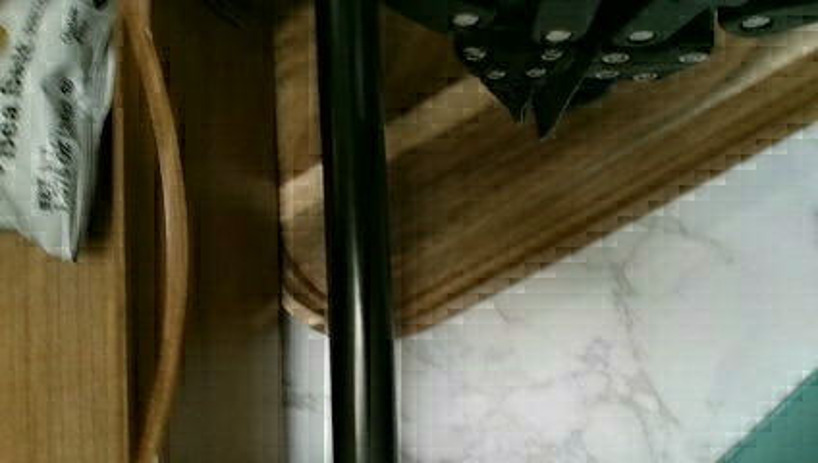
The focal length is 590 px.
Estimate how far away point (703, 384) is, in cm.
25.2
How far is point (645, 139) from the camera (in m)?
0.251
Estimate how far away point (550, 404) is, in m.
0.261
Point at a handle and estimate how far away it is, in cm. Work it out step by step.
Position in the image: (357, 240)
Opposite edges: (326, 232), (386, 230)
Size in pixels = √((386 - 326)² + (232 - 230)²) = 60 px
Real size ≈ 2.0 cm
Distance from the camera = focal length · real size / size in pixels = 590 · 2.0 / 60 = 19.7 cm
